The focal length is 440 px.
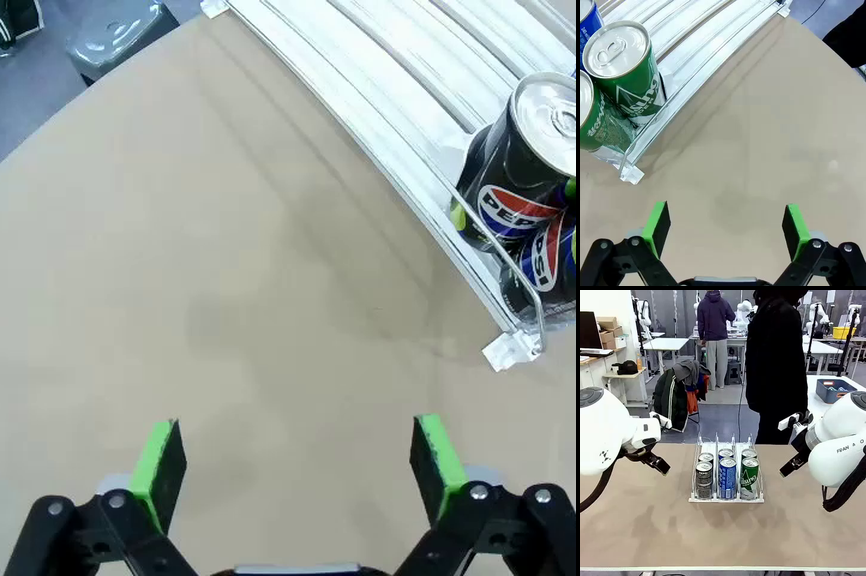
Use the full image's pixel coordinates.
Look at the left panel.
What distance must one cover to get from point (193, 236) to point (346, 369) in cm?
13.4

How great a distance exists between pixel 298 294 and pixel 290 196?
67mm

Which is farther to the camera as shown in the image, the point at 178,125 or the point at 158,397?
the point at 178,125

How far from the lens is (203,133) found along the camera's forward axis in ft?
0.986

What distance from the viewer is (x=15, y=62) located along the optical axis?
61.35 inches

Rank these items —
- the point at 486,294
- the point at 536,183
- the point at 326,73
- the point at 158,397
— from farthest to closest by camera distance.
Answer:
the point at 326,73
the point at 158,397
the point at 486,294
the point at 536,183

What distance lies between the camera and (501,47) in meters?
0.277

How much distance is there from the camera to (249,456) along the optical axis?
10.00 inches

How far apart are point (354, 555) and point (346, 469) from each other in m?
0.059

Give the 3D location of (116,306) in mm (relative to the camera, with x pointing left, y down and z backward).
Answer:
(119, 13, -284)

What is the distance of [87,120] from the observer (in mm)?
321

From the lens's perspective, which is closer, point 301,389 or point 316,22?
point 301,389

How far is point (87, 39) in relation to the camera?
960 mm

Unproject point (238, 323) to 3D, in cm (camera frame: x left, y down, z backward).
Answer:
(3.1, 2.2, -27.1)

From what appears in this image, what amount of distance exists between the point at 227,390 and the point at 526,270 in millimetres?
188

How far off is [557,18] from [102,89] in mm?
416

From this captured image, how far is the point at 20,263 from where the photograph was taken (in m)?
0.304

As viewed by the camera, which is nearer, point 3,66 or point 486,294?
point 486,294

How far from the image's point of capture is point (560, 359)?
9.34 inches

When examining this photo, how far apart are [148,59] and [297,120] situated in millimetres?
154

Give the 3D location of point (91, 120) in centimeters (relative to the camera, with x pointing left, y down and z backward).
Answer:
(16.6, -14.1, -32.0)

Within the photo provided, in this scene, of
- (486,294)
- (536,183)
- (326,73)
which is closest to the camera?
(536,183)

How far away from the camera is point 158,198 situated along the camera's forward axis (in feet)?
0.969
